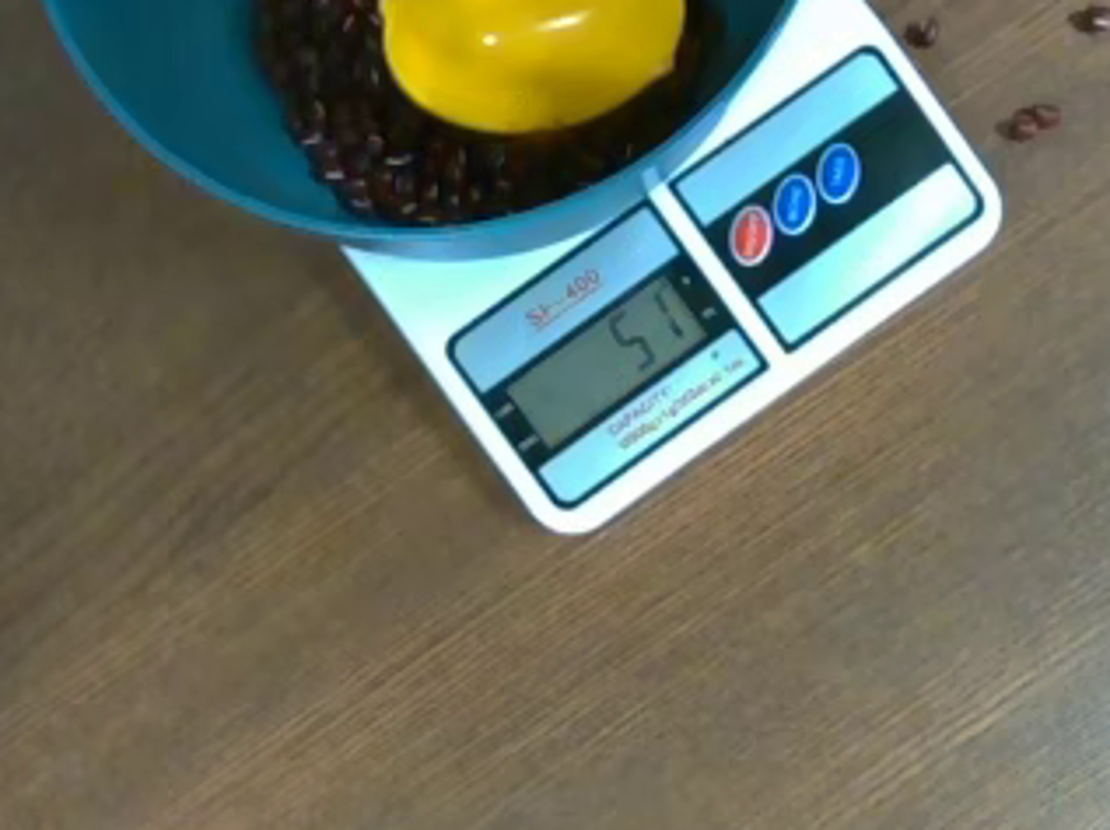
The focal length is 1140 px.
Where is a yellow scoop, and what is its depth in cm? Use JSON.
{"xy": [533, 5], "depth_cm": 24.1}
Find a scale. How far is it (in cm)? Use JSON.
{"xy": [611, 344], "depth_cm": 30.3}
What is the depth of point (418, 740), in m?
0.314
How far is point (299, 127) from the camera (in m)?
0.291
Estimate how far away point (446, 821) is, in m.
0.312
